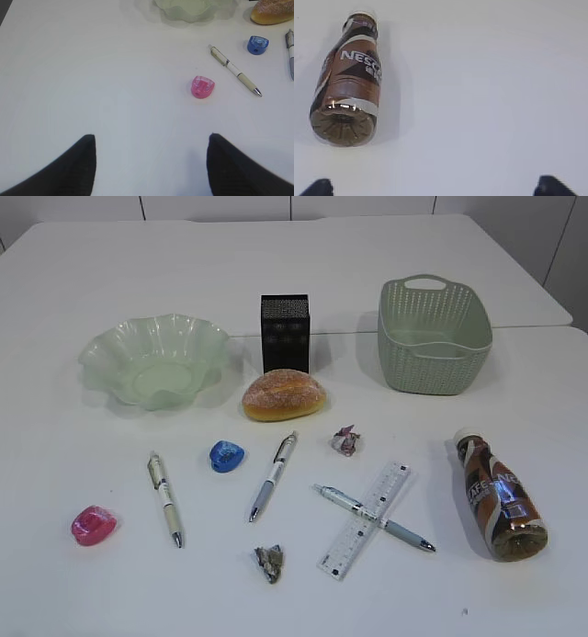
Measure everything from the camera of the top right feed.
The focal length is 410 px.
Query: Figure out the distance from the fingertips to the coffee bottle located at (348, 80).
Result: about 25.1 cm
